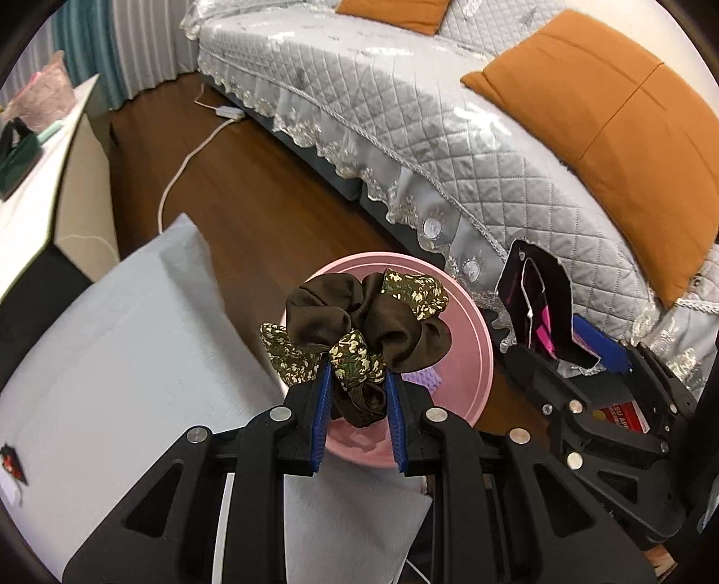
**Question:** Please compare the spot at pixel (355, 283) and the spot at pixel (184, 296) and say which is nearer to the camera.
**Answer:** Looks like the spot at pixel (355, 283).

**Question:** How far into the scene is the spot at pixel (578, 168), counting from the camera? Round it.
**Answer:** Depth: 27 cm.

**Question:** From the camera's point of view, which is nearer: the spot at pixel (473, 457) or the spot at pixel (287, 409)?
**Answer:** The spot at pixel (473, 457), by the look of it.

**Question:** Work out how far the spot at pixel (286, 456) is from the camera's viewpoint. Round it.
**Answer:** It's roughly 6 cm from the lens.

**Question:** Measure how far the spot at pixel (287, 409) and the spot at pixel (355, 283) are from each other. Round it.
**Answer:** Around 6 cm.

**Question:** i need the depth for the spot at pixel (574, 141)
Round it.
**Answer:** About 25 cm from the camera.

